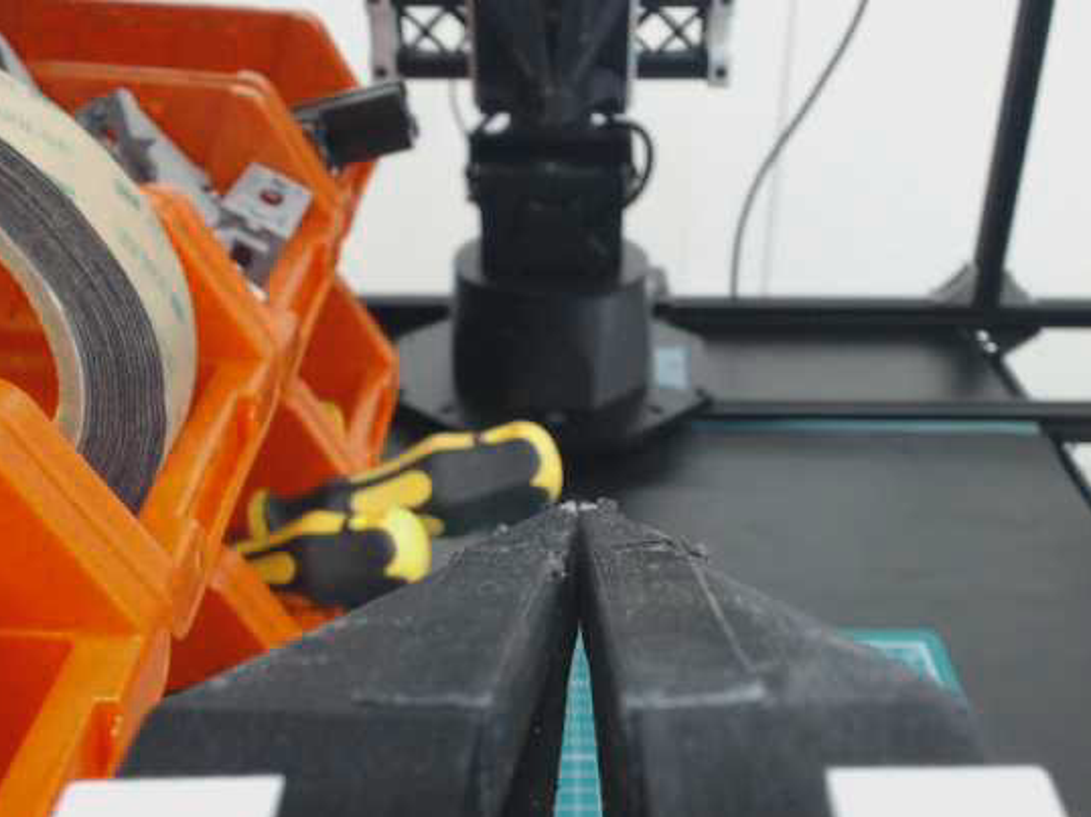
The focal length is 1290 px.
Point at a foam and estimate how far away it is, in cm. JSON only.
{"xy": [92, 284], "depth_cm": 23.5}
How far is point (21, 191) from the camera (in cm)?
22.6
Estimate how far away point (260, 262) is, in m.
0.369
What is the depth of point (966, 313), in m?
0.936
